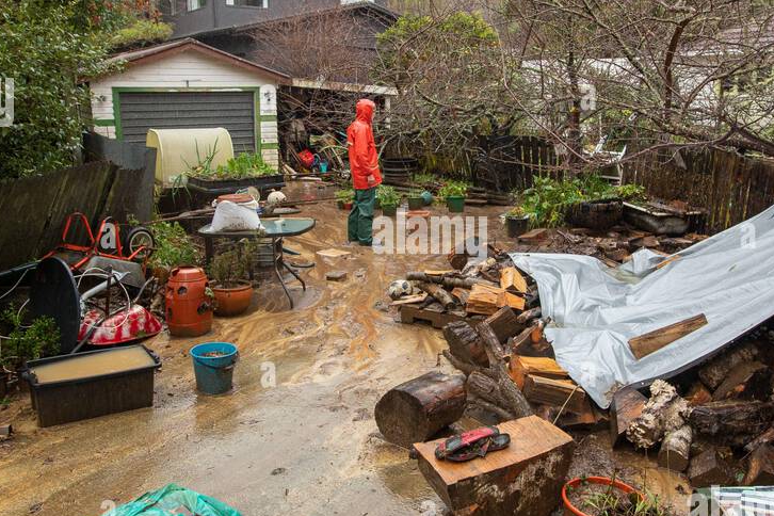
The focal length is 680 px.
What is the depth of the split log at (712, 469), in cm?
459.8
